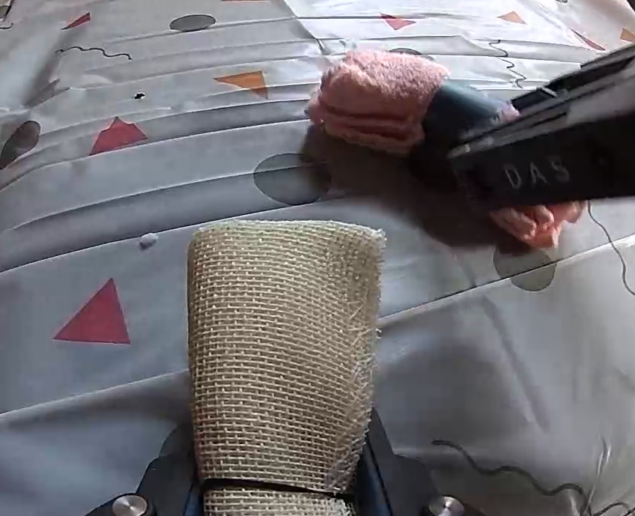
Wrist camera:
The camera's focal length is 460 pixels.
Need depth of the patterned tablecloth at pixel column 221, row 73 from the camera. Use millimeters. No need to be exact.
The patterned tablecloth at pixel column 221, row 73 sits about 231 millimetres away.
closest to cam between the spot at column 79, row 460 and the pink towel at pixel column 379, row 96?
The spot at column 79, row 460 is the nearer one.
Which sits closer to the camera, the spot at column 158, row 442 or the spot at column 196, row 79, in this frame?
The spot at column 158, row 442 is the nearer one.
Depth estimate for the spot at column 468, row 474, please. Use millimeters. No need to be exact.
It's roughly 117 millimetres from the lens.
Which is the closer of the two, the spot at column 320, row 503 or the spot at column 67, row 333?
That's the spot at column 320, row 503.
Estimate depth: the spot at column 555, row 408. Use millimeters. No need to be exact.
132 millimetres, roughly.
